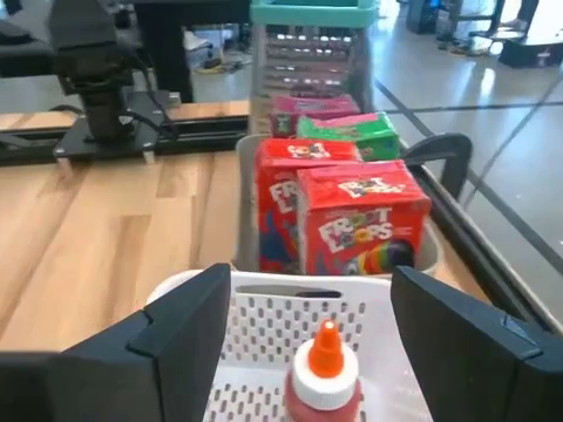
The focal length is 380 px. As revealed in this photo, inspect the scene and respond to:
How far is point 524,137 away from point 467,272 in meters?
2.590

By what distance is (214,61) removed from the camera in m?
3.547

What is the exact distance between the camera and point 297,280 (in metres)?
0.220

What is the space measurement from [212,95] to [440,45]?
273.0 cm

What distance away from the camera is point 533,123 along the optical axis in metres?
2.603

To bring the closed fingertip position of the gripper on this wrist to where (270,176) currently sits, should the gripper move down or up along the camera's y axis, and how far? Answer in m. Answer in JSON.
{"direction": "up", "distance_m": 0.042}

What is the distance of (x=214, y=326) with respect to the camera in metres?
0.088

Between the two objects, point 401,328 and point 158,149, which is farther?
point 158,149

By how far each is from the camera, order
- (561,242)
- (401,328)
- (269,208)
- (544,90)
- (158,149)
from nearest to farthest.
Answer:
(401,328) < (269,208) < (158,149) < (561,242) < (544,90)

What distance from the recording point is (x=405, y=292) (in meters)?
0.096

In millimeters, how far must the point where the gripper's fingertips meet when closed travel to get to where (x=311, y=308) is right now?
126

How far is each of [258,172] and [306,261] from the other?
2.64 inches

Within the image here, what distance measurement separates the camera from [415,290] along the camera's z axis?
89mm

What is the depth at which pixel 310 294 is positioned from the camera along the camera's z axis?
224 millimetres

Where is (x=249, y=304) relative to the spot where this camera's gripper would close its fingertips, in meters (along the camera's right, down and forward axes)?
(-0.030, 0.037, 0.121)

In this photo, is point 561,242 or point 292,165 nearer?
point 292,165

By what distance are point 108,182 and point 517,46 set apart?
13.031 ft

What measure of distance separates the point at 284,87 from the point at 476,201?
1.800 meters

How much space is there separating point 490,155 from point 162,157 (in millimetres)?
2260

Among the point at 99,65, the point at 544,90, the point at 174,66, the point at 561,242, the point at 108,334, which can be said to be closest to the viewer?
the point at 108,334

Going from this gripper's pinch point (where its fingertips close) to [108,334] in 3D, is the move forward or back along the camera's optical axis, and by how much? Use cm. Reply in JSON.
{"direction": "back", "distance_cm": 4.4}

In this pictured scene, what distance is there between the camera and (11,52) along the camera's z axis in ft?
2.355

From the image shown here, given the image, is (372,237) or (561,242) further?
(561,242)

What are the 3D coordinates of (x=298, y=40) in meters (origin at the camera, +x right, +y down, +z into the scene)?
(0.016, -0.159, 0.354)

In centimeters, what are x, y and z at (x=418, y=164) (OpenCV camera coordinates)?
(16.3, -5.5, 45.2)

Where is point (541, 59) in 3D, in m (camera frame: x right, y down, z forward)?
(2.367, -1.383, 3.426)

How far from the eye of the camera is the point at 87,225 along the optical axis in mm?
392
